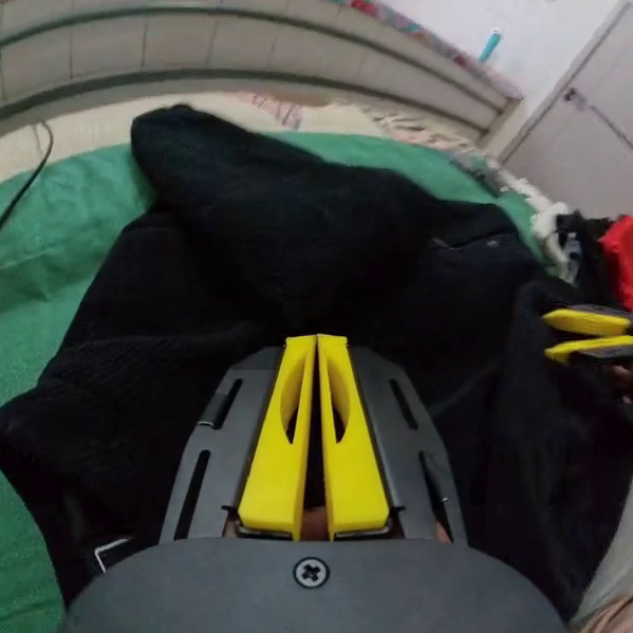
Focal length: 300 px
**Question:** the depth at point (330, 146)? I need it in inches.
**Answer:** Looks like 19 inches.

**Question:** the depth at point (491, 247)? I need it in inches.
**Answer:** Looks like 16 inches.

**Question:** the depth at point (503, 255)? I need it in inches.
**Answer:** Looks like 16 inches.

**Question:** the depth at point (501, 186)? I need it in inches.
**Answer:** Looks like 29 inches.

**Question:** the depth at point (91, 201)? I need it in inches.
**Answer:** Looks like 10 inches.

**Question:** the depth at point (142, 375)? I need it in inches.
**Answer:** Looks like 6 inches.

